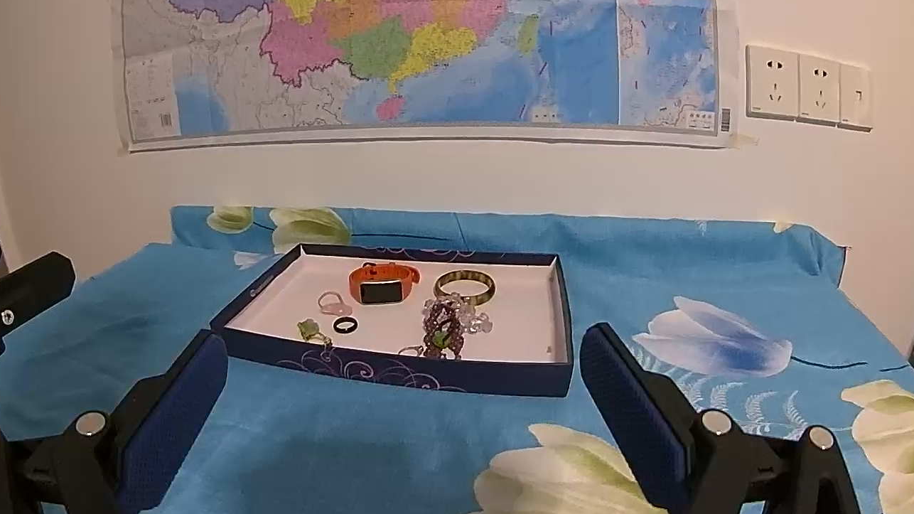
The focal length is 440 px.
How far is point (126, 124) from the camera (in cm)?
66.9
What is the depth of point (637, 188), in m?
0.48
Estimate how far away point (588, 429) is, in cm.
24.7
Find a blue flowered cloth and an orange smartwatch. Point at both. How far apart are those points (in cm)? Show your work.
Blue flowered cloth: pixel (325, 507), depth ≈ 20.7 cm
Orange smartwatch: pixel (389, 282), depth ≈ 42.2 cm
Offset across the image ≈ 10.6 cm
Depth offset = 42.2 − 20.7 = 21.5 cm
Total distance = √(offset across the image² + depth offset²) = √(10.6² + 21.5²) = 24.0 cm
